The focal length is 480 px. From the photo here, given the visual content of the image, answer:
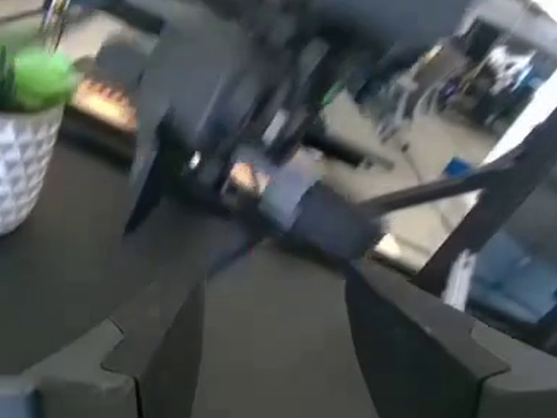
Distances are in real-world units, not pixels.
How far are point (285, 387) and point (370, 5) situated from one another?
36.7 centimetres

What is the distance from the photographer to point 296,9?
0.236m

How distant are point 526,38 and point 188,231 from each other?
13.304ft

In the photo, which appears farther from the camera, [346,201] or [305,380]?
[305,380]

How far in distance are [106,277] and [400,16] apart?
36.5 cm

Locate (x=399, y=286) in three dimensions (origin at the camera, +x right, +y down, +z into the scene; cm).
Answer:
(2.2, 1.5, 9.2)

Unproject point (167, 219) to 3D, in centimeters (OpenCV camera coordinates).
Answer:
(-13.6, 1.2, 57.1)

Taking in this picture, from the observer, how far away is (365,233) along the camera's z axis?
226 millimetres

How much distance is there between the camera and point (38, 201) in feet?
1.575

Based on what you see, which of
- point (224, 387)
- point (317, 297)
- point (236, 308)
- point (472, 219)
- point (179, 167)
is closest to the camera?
point (179, 167)

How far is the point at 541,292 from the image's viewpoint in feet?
2.651

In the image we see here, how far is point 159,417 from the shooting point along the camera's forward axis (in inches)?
2.63

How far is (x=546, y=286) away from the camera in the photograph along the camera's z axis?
0.802 metres

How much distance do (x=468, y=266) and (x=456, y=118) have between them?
12.893ft

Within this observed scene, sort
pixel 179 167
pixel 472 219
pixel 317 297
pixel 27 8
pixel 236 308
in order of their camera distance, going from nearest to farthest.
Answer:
pixel 179 167
pixel 236 308
pixel 317 297
pixel 472 219
pixel 27 8

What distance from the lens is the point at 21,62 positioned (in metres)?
0.364

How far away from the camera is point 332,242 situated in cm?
22.8

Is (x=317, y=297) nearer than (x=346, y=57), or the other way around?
(x=346, y=57)

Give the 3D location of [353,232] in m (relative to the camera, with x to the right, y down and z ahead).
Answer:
(0.034, 0.011, 0.226)

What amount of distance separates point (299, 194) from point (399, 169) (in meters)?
3.411

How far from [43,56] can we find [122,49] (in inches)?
7.15

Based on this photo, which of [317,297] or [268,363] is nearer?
[268,363]

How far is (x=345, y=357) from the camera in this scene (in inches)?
21.00
